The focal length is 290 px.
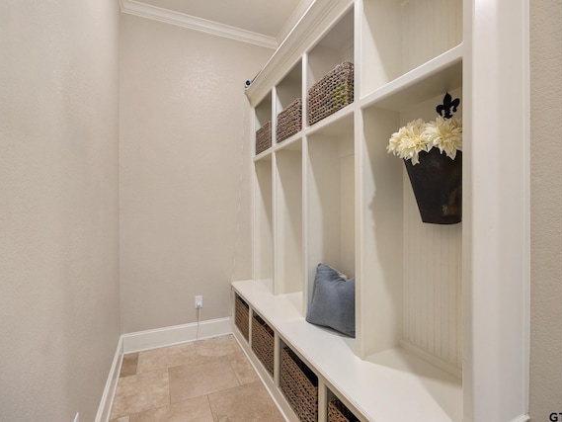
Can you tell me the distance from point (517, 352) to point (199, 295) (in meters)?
2.36

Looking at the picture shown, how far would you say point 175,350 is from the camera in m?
2.49

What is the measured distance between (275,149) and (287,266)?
968 mm

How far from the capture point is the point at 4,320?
2.17ft

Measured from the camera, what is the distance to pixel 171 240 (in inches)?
103

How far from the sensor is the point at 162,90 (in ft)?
8.35

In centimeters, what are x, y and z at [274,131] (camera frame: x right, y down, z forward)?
(-6, -66, 237)

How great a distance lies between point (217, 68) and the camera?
2.73 metres

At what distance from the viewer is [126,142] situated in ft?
7.99

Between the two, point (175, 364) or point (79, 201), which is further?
point (175, 364)

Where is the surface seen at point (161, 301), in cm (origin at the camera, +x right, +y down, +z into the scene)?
(-107, 82, 257)

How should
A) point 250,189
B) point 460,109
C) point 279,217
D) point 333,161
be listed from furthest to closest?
point 250,189 > point 279,217 > point 333,161 > point 460,109

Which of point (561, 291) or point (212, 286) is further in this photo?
point (212, 286)

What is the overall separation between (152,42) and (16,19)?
2.09 meters

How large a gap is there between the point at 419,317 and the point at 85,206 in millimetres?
1718

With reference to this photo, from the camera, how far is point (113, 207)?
7.08 ft

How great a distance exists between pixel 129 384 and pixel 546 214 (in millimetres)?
2528

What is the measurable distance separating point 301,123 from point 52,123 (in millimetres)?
1385

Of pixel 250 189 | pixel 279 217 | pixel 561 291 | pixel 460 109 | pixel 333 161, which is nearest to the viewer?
pixel 561 291

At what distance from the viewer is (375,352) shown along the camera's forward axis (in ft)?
4.63

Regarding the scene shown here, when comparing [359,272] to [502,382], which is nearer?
[502,382]

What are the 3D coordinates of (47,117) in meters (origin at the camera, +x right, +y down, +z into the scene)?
(-0.76, -0.30, 0.93)

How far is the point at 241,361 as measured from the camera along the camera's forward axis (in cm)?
230
